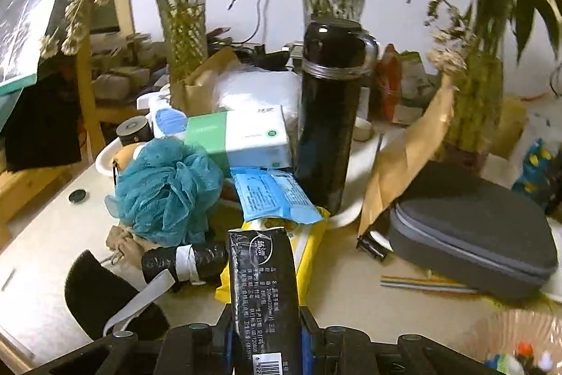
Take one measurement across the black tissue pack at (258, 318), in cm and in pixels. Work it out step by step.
Real span ≈ 2.2 cm
Edges: (232, 320), (300, 316)
Apparent span = sqrt((300 - 232)^2 + (320 - 316)^2) = 68 px
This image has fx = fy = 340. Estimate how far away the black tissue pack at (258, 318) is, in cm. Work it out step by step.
Distance = focal length * real span / apparent span = 340 * 2.2 / 68 = 11.0 cm
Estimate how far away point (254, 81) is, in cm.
53.9
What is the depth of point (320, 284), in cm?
37.5
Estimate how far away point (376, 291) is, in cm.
36.5
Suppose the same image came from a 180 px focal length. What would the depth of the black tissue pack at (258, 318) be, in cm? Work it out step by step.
Distance = focal length * real span / apparent span = 180 * 2.2 / 68 = 5.8 cm
